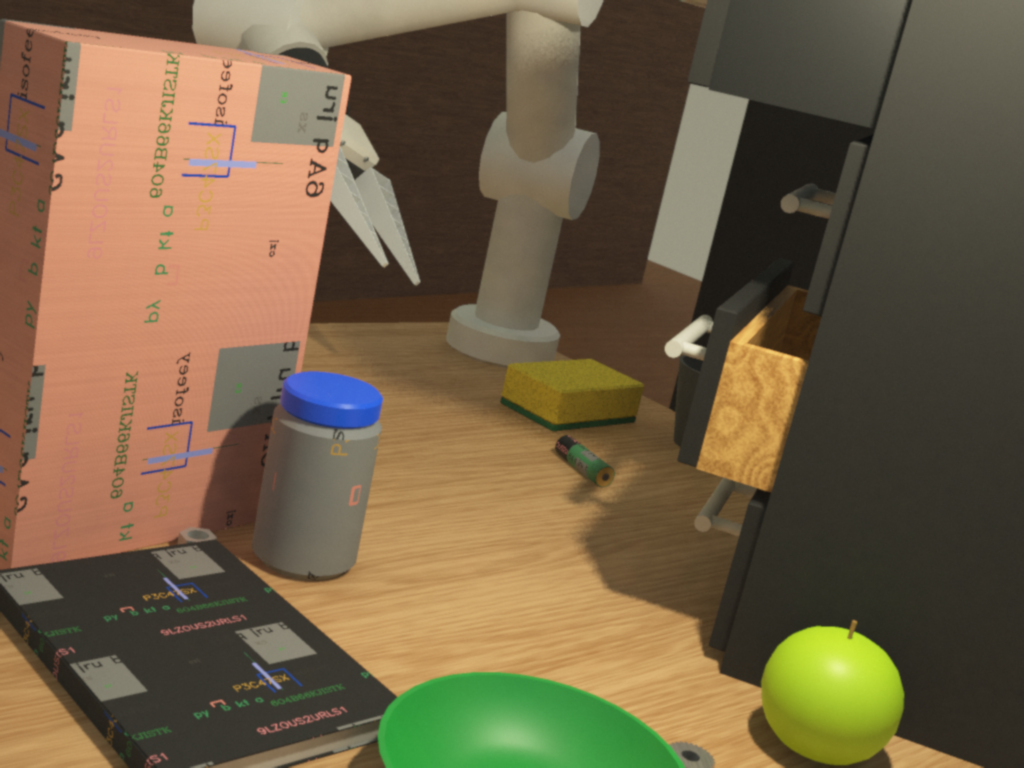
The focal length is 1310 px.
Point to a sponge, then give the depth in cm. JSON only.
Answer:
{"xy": [571, 394], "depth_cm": 113.5}

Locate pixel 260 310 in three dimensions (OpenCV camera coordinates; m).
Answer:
(-0.150, -0.044, 0.778)

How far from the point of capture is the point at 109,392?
71.4 cm

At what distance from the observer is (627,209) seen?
613.5 centimetres

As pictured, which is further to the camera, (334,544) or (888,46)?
(334,544)

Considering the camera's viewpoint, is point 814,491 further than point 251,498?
No

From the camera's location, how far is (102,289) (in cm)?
68.8

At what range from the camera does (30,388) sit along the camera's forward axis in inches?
26.57

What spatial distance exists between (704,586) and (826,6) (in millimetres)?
394

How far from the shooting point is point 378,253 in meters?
1.01

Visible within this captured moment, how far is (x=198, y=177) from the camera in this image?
0.71 metres

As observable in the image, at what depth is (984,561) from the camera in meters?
0.71

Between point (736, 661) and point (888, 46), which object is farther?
point (736, 661)

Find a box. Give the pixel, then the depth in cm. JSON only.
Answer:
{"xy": [150, 279], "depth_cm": 70.9}

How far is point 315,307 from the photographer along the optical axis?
475.2 cm

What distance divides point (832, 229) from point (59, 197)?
0.40 m

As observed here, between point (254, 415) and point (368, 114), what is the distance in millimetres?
4041

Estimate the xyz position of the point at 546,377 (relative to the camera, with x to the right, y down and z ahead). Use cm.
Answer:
(3.1, -0.6, 115.6)

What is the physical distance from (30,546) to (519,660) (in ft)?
0.91
